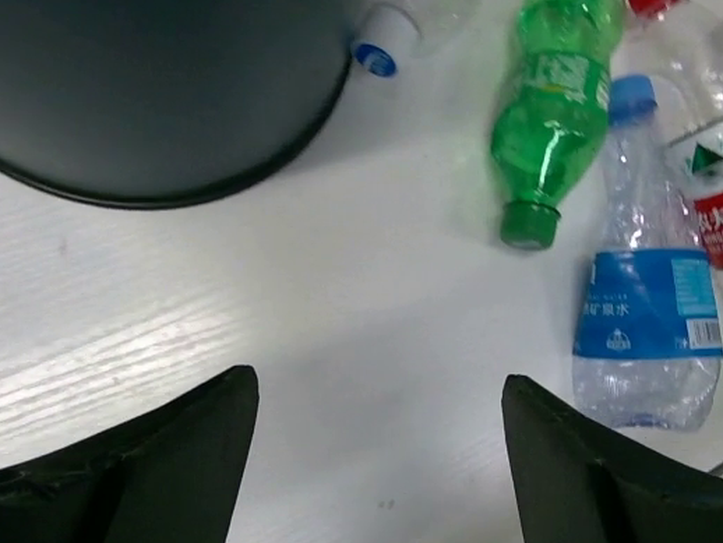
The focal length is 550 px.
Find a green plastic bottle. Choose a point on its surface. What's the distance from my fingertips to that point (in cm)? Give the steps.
Where the fingertips would meet: pixel (376, 382), depth ≈ 14.9 cm
Green plastic bottle: pixel (549, 133), depth ≈ 29.0 cm
Forward = object depth - fingertip depth = 29.0 - 14.9 = 14.1 cm
Right of the fingertips ≈ 8.6 cm
Down from the fingertips ≈ -11.6 cm
Straight-line distance = √(forward² + right² + down²) = √(14.1² + 8.6² + (-11.6)²) = 20.2 cm
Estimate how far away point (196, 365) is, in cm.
27.7
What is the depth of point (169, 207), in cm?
27.7
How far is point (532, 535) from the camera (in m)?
0.11
